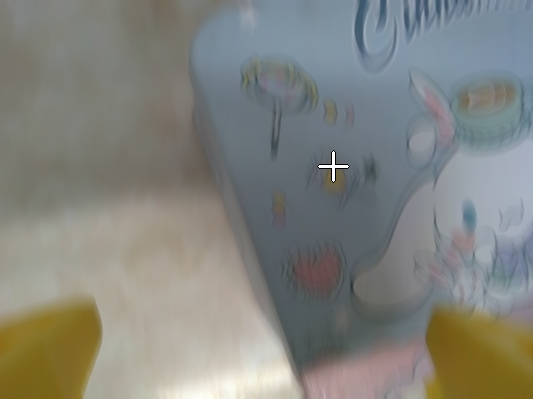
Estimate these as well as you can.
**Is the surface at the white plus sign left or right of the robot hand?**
Right.

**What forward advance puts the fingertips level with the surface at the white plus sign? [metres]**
Around 0.022 meters.

